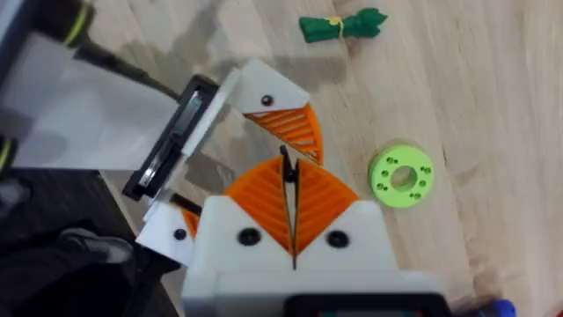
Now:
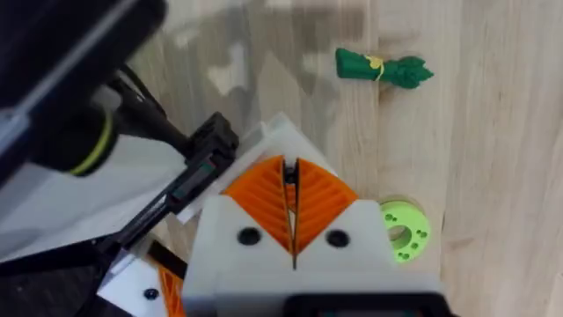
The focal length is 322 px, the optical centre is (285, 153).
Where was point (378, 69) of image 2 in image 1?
[338, 24]
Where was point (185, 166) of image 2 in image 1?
[177, 105]
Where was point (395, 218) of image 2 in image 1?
[396, 160]
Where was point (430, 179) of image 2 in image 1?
[419, 117]
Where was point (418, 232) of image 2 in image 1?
[421, 168]
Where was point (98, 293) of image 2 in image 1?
[137, 241]
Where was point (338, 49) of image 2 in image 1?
[300, 19]
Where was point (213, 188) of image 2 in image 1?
[205, 119]
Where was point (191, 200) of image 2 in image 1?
[190, 133]
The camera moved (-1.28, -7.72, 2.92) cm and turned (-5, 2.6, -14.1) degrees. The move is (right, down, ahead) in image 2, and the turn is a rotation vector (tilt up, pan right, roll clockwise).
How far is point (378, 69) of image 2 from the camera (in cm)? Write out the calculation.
Same point in image 1: (338, 24)
Lens distortion: small
With the camera's turn undone = (338, 24) rotated by (5, -2.6, 14.1) degrees = (359, 8)
Shift in y = 8 - 69 = -61 px
Pixels from centre = 8 - 153 = -145 px
Depth = (focal length × move down - pixels from centre × move ahead) / shift = (322 × (-7.72) - (-145) × 2.92) / (-61) = (-2485.84 - (-423.4)) / (-61) = -2062.44 / (-61) = 33.8 cm
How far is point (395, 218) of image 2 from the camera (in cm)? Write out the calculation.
Same point in image 1: (396, 160)
Lens distortion: small
With the camera's turn undone = (396, 160) rotated by (5, -2.6, 14.1) degrees = (378, 157)
Shift in y = 157 - 218 = -61 px
Pixels from centre = 157 - 153 = 4 px
Depth = (focal length × move down - pixels from centre × move ahead) / shift = (322 × (-7.72) - 4 × 2.92) / (-61) = (-2485.84 - 11.68) / (-61) = -2497.52 / (-61) = 40.9 cm
